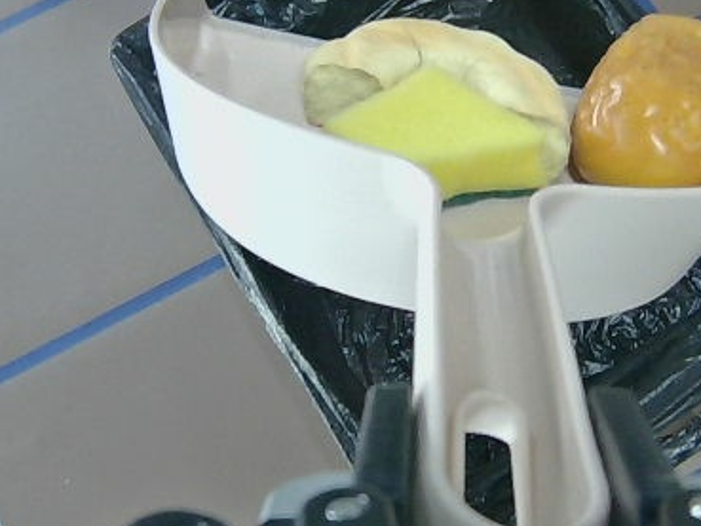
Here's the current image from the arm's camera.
- The point at <19, 354> vs the point at <371, 52>: is the first one nearer the camera? True or false?
- False.
- How far off is the point at <160, 365> from whoever took this picture (inches)? Roughly is fine. Tell me briefly.
- The point at <160, 365> sits about 21 in away.
- Of the point at <586, 213> and the point at <608, 452>, which has the smaller depth? Tell me briefly.
- The point at <608, 452> is nearer.
- depth of the point at <217, 181>
Give it in inches. Roughly is fine. Tell me briefly.
- The camera is 9 in from the point at <217, 181>.
- I'd like the distance from the camera to the point at <548, 255>. Give it in inches. Roughly is fine. Tell me briefly.
- It's about 7 in away.
